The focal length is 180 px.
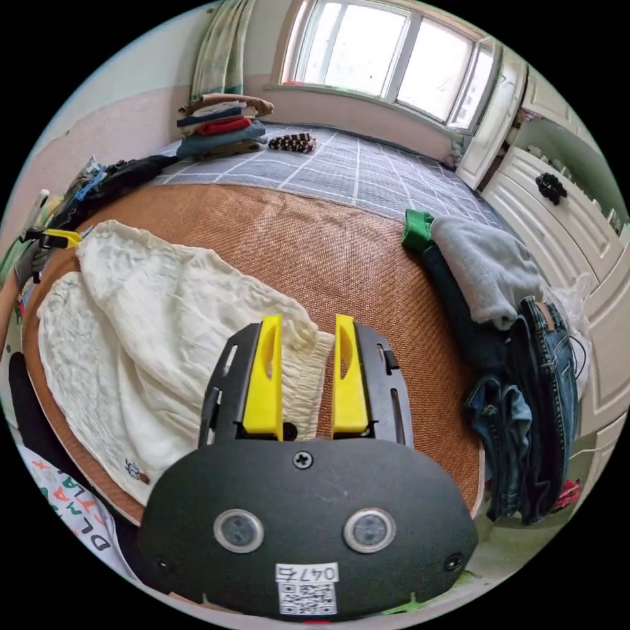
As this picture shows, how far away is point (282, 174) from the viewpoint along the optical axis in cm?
61.6

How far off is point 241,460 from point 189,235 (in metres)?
0.523

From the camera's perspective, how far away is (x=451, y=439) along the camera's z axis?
10.08 inches

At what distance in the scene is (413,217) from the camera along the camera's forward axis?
47.0 cm

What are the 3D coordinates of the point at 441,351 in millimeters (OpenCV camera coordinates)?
(266, 64, 341)

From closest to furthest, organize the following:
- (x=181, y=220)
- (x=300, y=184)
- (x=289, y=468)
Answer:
(x=289, y=468), (x=181, y=220), (x=300, y=184)

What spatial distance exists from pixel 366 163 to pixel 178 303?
4.306 feet

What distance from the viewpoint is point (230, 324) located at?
283mm

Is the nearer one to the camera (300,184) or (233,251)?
(233,251)

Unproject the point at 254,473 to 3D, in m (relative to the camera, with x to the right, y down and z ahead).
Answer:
(-0.018, 0.045, 0.042)

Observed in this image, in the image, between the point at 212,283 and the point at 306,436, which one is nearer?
the point at 306,436

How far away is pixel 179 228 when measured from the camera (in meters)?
0.385

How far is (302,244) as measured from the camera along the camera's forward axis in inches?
16.59

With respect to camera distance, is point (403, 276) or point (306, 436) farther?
point (403, 276)

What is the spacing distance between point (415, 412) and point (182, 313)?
423 mm

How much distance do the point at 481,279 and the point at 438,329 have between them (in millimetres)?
146

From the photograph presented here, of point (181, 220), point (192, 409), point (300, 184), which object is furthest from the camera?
point (300, 184)

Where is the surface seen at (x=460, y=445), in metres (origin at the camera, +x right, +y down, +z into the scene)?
(0.284, 0.246, 0.251)

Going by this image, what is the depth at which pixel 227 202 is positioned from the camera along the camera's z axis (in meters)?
0.464

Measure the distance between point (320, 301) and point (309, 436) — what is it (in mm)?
234

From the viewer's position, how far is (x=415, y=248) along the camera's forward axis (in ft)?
1.494

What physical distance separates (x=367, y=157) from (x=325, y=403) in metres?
1.572

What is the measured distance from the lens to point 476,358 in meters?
0.297
